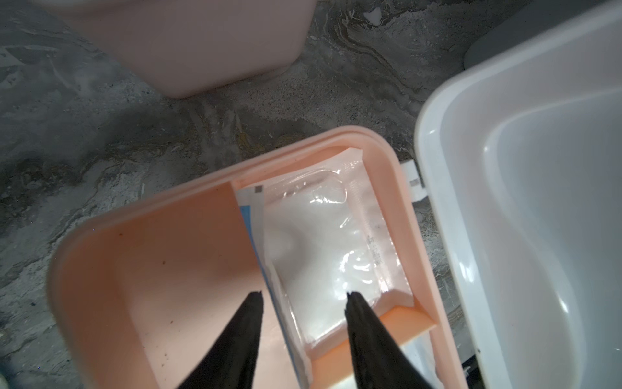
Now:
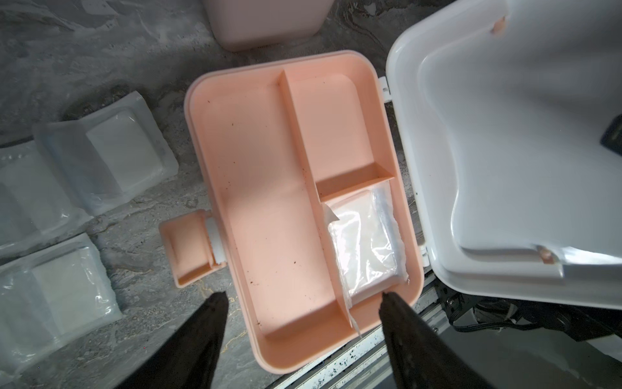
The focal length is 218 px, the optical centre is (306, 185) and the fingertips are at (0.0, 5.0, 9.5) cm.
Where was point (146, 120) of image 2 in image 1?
[63, 205]
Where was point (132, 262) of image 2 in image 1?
[56, 386]
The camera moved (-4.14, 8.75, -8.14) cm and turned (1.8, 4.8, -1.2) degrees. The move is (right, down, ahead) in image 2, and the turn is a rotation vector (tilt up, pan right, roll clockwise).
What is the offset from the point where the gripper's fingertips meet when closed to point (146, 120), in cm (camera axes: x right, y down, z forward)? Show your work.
In image 1: (63, 205)
Lens distortion: small
Without the rotation = (63, 205) rotated by (-1.8, -4.8, 1.2) degrees = (16, 209)
Parallax in x = 16 - 146 = -130 px
Pixels from centre = 16 - 306 = -290 px
Depth = (focal length × move right - pixels from centre × move ahead) / parallax = (218 × (-4.14) - (-290) × (-8.14)) / (-130) = (-902.52 - 2360.6) / (-130) = -3263.12 / (-130) = 25.1 cm
Right of the camera ≈ -18.5 cm
Down from the camera ≈ -6.9 cm
Offset = (right, down, depth) - fingertips = (-18.5, -6.9, 25.1) - (0.0, 5.0, 9.5) = (-18.5, -11.9, 15.6) cm
Between the fingers? no
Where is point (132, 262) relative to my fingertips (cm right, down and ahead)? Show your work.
In image 1: (56, 386)
Lens distortion: small
Without the rotation = (56, 386) rotated by (-1.8, -4.8, 1.2) degrees = (-6, 417)
Parallax in y = 417 - 262 = 155 px
Pixels from centre = 417 - 185 = 232 px
Depth = (focal length × move down - pixels from centre × move ahead) / parallax = (218 × 8.75 - 232 × (-8.14)) / 155 = (1907.5 - (-1888.48)) / 155 = 3795.98 / 155 = 24.5 cm
Right of the camera ≈ -19.7 cm
Down from the camera ≈ 8.1 cm
Offset = (right, down, depth) - fingertips = (-19.7, 8.1, 24.5) - (0.0, 5.0, 9.5) = (-19.7, 3.1, 15.0) cm
Between the fingers? no
